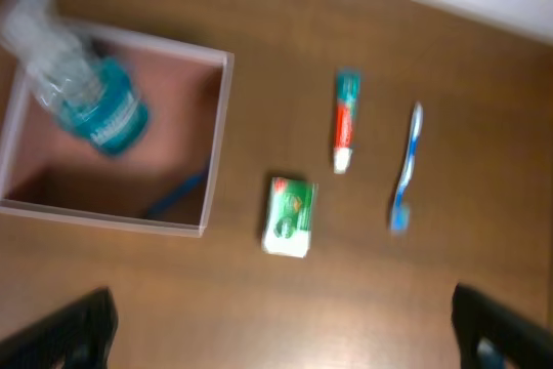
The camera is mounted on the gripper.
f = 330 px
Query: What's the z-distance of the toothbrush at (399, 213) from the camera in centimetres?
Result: 46.7 centimetres
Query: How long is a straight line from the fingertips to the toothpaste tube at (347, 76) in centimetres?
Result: 44.7 centimetres
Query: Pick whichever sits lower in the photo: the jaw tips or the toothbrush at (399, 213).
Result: The jaw tips
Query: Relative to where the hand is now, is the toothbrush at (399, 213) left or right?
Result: Right
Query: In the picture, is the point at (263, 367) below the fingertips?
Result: Yes
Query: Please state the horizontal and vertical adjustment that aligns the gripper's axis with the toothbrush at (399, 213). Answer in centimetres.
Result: Right 17.3 centimetres, then down 16.2 centimetres
